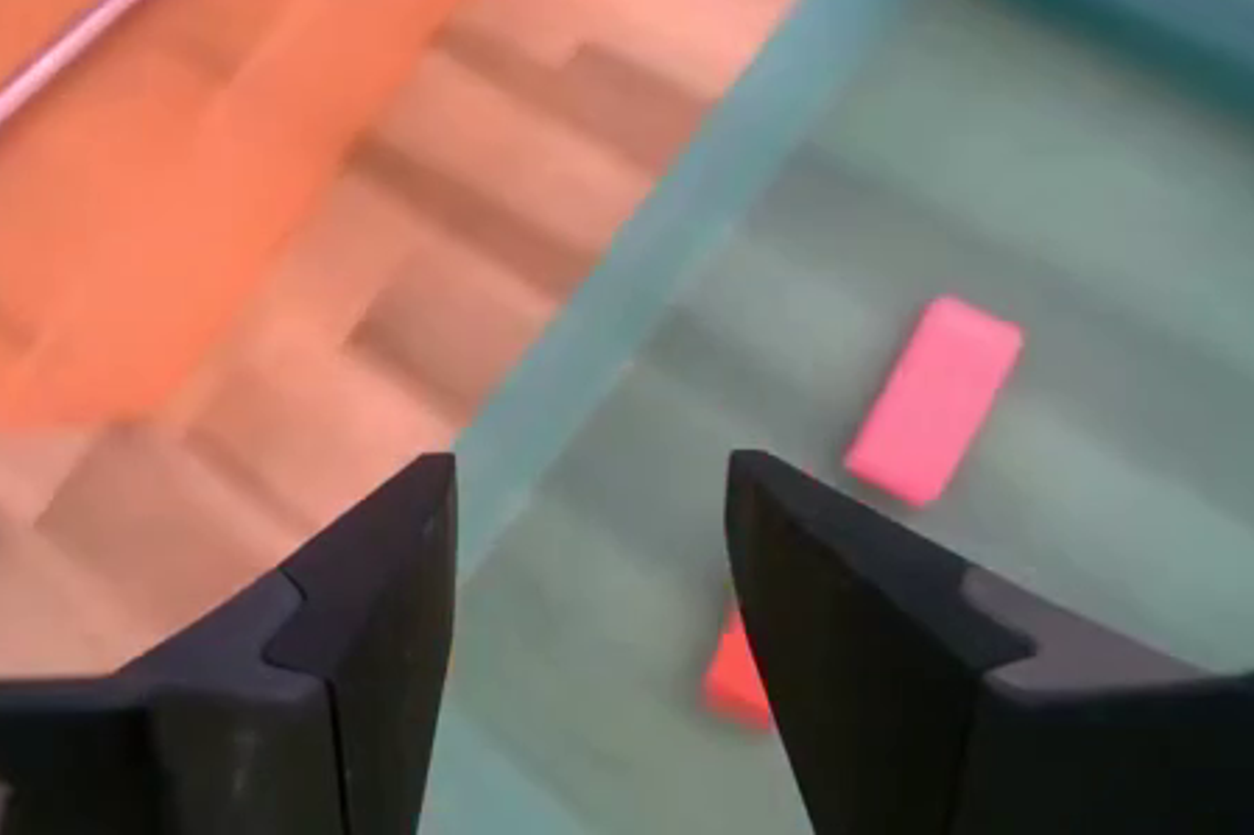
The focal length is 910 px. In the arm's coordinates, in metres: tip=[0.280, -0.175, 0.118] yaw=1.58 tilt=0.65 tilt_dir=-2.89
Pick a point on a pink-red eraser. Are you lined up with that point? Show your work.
Pink-red eraser: pixel (934, 397)
Going straight down, the gripper lands at: (649, 539)
Offset right in the picture ≈ 0.070 m
Offset up in the picture ≈ 0.033 m
Picture right, in the arm's axes = (cos(yaw), sin(yaw)) = (cos(1.58), sin(1.58)) = (-0.009, 1.000)
Picture up, in the arm's axes = (-sin(yaw), cos(yaw)) = (-1.000, -0.009)
Move = offset right × picture right + offset up × picture up = 0.070 × (-0.009, 1.000) + 0.033 × (-1.000, -0.009) = (-0.034, 0.070) m
Goal = tip + move = (0.280, -0.175) + (-0.034, 0.070) = (0.246, -0.105) m
Length of the move = √((-0.034)² + 0.070²) = 0.078 m
Lined up (within 0.02 m)? 0.078 ≥ 0.02, so no
